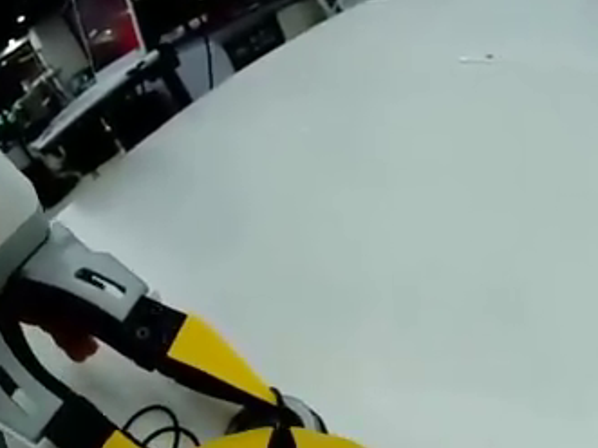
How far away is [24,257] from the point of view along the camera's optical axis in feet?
0.438

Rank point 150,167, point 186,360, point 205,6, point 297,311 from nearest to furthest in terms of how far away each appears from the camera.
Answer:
point 186,360
point 297,311
point 150,167
point 205,6

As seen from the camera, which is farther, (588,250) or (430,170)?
(430,170)

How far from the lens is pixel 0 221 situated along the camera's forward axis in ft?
0.368

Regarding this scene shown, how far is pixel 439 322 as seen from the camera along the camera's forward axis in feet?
0.552

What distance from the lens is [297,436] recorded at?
3.72 inches

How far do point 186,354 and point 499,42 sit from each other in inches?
20.27

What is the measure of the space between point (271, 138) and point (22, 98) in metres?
3.394

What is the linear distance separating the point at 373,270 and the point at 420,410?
3.43 inches

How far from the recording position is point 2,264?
119 mm

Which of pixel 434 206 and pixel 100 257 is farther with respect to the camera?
pixel 434 206

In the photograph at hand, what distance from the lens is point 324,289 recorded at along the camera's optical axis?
21.0cm

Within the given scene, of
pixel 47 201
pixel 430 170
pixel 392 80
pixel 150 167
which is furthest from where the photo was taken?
pixel 47 201

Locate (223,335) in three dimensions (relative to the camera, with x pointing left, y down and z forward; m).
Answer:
(0.043, 0.063, 0.208)

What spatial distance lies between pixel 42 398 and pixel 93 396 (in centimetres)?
11.1

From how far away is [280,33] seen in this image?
6.641 ft

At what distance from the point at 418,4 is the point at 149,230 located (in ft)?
2.598

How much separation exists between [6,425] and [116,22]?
2.293 feet

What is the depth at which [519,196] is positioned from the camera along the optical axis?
209 millimetres

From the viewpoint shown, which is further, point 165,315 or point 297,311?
point 297,311

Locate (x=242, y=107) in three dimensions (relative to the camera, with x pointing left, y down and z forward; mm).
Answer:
(78, -165, 519)

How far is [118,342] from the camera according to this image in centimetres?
14.1

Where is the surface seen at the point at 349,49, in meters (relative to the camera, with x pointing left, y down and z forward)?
(-0.086, -0.290, 0.584)
